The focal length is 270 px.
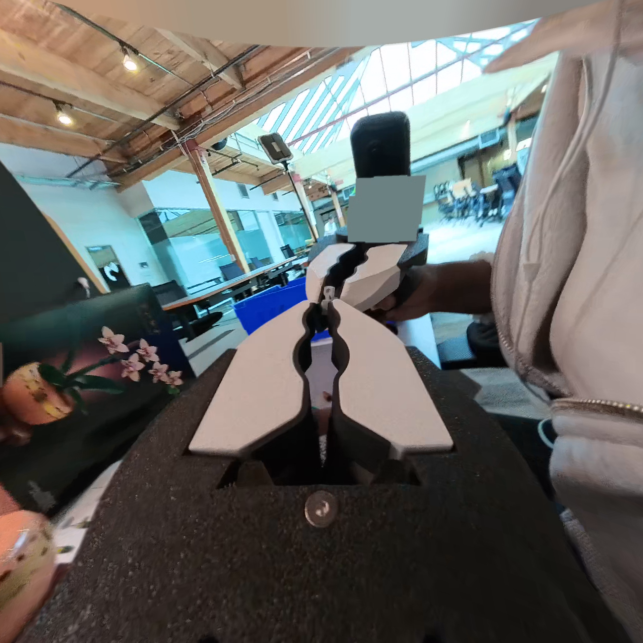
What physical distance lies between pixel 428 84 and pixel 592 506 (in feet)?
22.021

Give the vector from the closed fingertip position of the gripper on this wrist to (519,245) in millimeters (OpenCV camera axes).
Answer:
(144, -46, 53)

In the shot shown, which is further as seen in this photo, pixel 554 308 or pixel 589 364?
pixel 554 308

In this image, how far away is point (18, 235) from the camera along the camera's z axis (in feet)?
1.302

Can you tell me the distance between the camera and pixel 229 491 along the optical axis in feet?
0.172

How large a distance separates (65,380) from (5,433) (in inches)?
2.42

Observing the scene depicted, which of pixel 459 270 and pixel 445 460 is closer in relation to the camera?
pixel 445 460

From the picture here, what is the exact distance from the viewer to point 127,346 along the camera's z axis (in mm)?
359

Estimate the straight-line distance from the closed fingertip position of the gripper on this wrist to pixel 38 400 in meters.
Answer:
0.321

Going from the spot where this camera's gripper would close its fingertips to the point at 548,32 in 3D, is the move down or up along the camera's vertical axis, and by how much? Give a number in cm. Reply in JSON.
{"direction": "up", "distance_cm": 11.5}

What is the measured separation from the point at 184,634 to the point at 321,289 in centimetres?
14.0

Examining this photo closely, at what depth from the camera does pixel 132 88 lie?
138.11 inches

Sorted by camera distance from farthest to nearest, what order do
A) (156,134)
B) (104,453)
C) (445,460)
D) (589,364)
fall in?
1. (156,134)
2. (104,453)
3. (589,364)
4. (445,460)

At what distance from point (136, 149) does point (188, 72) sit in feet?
5.863

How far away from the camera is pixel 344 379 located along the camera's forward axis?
0.270ft

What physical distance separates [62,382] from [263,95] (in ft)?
16.033

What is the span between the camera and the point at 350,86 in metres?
4.894

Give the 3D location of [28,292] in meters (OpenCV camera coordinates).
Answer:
(-0.410, -0.040, 0.377)

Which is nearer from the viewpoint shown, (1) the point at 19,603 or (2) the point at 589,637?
(2) the point at 589,637

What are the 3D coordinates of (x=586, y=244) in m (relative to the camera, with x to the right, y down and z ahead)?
(0.152, -0.044, 0.155)

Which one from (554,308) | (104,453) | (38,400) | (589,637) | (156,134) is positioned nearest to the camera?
(589,637)

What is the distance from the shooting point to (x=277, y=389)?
7.9 centimetres

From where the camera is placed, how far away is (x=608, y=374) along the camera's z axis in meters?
0.132

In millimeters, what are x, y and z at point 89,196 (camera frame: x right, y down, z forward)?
(-3896, -2107, 4532)

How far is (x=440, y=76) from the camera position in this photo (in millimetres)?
4735

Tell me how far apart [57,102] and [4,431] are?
5057mm

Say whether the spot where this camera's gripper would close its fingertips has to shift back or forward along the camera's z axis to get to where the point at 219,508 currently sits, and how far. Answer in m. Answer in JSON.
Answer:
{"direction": "back", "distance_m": 0.094}
